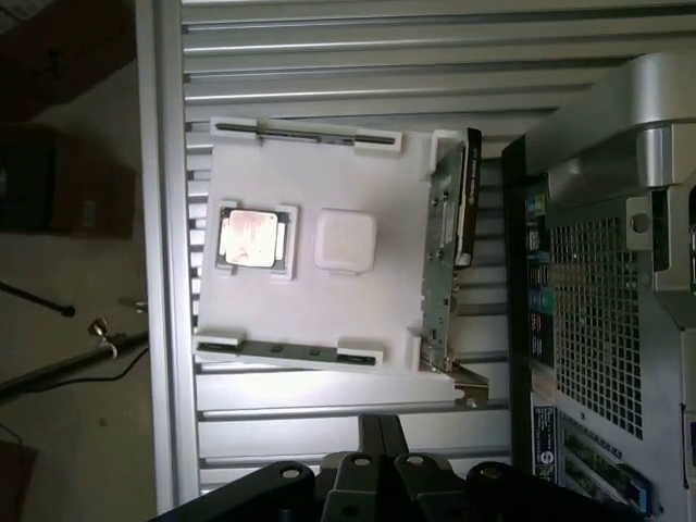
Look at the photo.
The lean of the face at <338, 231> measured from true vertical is 89°.
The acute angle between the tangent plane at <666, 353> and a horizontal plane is 89°.
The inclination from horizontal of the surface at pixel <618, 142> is 87°.
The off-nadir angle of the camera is 1°.
